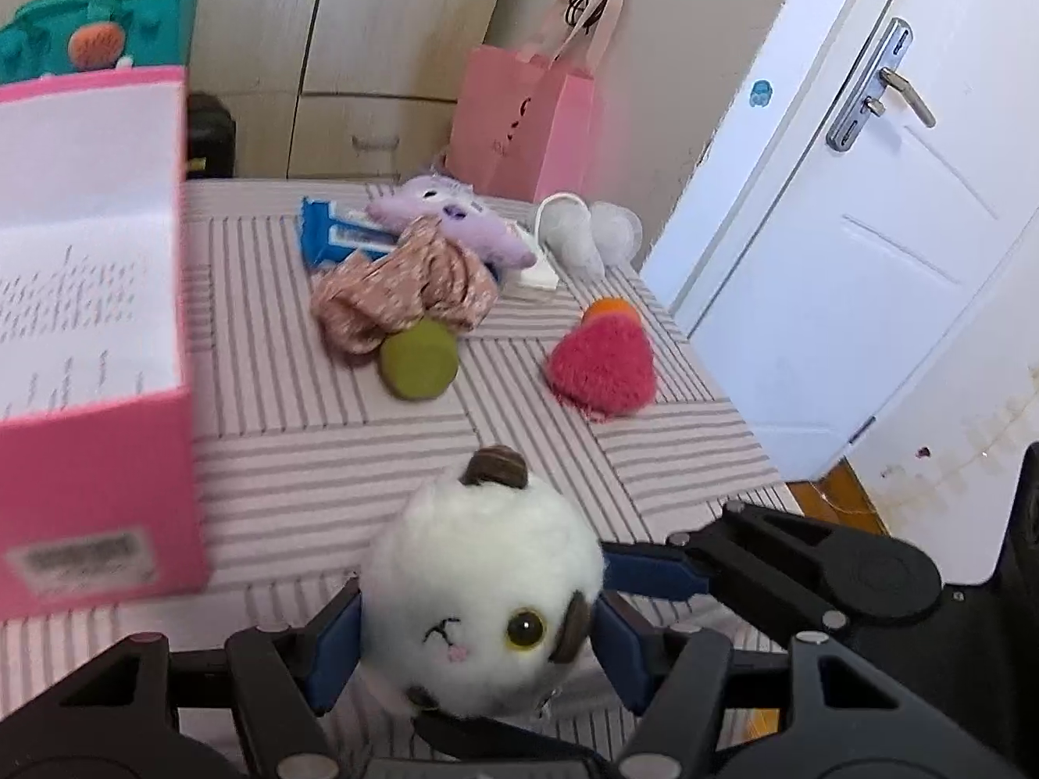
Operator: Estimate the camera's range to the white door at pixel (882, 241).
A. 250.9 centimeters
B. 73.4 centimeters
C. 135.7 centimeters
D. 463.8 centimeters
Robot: B
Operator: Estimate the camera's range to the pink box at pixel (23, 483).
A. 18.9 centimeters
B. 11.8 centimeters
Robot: B
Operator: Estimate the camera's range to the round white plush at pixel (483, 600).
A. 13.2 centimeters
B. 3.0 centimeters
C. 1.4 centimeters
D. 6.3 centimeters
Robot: A
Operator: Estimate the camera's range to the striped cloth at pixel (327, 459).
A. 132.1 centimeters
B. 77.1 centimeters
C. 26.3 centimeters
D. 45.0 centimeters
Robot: C
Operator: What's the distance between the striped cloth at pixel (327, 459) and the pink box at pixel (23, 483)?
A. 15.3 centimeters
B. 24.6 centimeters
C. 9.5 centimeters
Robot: A
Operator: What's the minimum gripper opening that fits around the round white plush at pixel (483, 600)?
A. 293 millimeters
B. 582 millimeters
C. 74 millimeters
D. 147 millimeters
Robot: C
